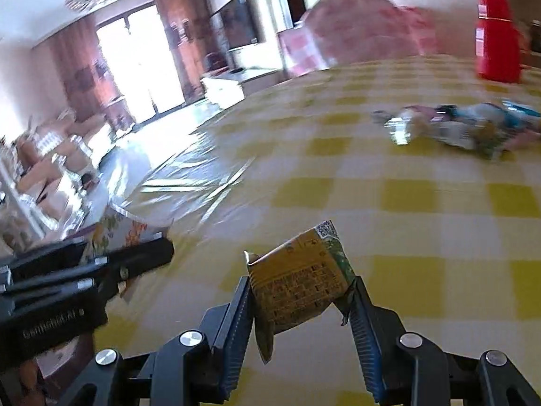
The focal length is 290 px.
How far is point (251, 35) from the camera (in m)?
3.09
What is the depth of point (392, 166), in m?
0.33
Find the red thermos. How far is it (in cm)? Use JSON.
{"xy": [497, 39], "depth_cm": 50.9}
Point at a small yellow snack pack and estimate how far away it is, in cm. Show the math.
Pixel: (298, 282)
Endpoints: (254, 308), (352, 269)
Apparent size = sqrt((352 - 254)**2 + (308 - 269)**2) = 105 px
Real size ~ 4.1 cm
Distance from the camera = focal length * real size / apparent size = 290 * 4.1 / 105 = 11.3 cm
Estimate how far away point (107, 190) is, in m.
2.65
